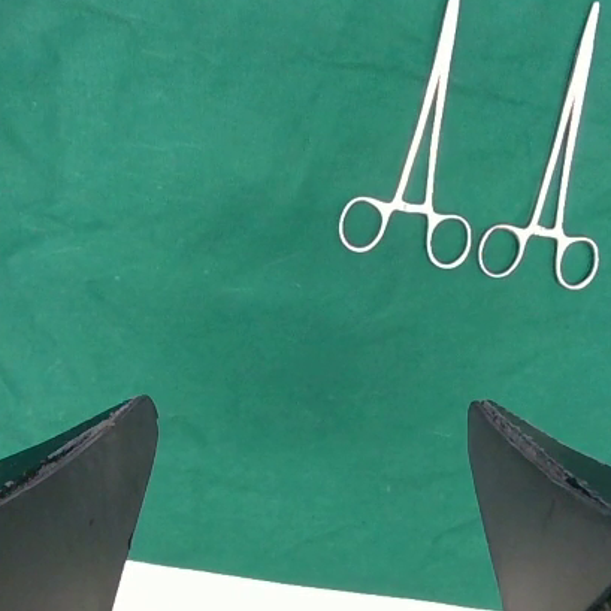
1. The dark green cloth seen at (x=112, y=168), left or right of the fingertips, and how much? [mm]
left 107 mm
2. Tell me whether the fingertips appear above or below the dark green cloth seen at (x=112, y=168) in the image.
below
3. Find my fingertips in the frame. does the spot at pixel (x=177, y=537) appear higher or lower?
lower
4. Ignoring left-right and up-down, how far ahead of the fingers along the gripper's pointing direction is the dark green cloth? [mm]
about 168 mm
